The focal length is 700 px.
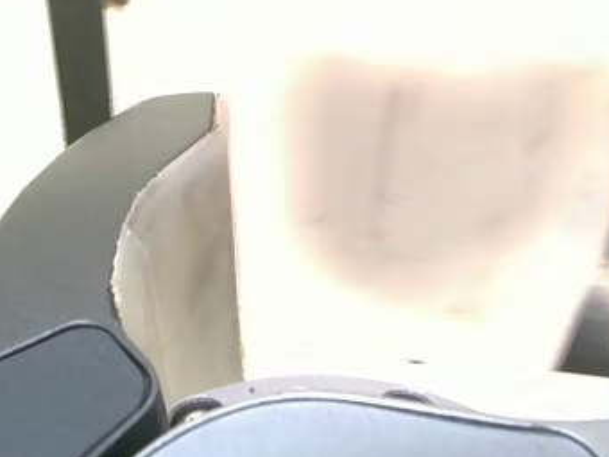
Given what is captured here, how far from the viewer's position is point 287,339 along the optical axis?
29.0cm

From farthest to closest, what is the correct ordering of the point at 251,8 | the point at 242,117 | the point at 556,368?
the point at 556,368 > the point at 242,117 > the point at 251,8

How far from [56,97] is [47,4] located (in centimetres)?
3.3

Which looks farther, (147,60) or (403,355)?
(403,355)

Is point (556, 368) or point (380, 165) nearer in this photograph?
point (380, 165)

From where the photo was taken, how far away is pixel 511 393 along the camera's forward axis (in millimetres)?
300

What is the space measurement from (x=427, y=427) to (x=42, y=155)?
0.699 ft

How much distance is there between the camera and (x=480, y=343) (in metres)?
0.284

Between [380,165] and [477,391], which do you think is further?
[477,391]

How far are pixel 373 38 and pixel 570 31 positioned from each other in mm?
56

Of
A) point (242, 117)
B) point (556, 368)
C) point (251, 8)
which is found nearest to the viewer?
point (251, 8)

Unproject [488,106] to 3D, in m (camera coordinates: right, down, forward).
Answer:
(0.056, -0.038, 0.223)

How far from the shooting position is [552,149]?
0.231m

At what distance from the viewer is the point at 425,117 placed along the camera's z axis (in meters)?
0.226

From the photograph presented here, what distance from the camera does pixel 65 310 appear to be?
0.244 ft

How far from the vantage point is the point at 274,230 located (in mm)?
256

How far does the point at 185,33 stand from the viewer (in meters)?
0.211

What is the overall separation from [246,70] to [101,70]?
0.048 metres

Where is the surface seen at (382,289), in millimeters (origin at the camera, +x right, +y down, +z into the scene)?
(28, 22, 271)

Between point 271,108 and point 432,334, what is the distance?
11.5cm

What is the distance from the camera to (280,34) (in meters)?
0.211

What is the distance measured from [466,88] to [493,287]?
0.082 metres

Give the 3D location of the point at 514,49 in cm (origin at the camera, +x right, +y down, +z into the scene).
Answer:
(6.2, -5.3, 21.1)
